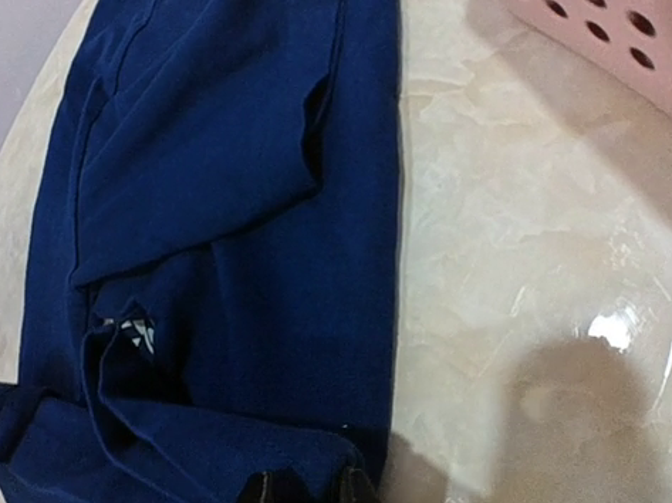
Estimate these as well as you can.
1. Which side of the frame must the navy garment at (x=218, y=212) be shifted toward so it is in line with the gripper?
Right
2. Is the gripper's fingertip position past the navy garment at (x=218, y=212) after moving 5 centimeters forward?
No
